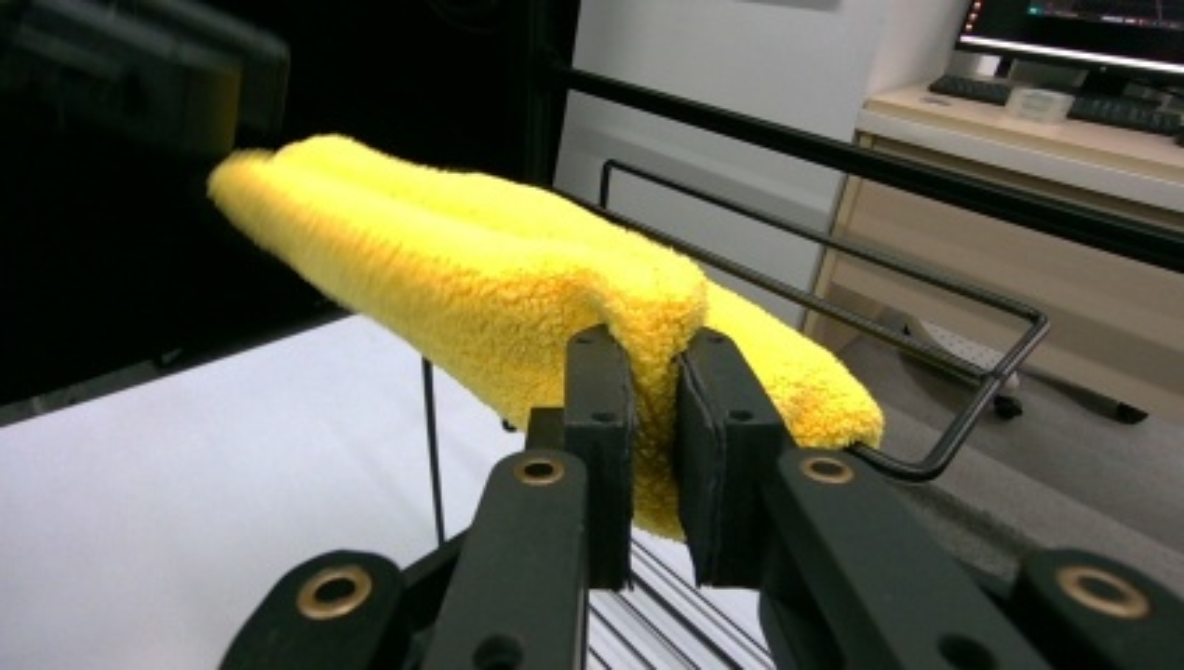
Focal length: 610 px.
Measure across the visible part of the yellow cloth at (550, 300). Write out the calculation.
True size: about 4.8 cm
Endpoints: (479, 397), (607, 224)
Size in pixels = sqrt((607 - 479)^2 + (397 - 224)^2) = 215 px
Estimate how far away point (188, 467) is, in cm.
45.0
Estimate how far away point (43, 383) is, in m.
1.29
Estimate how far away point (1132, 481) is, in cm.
139.4
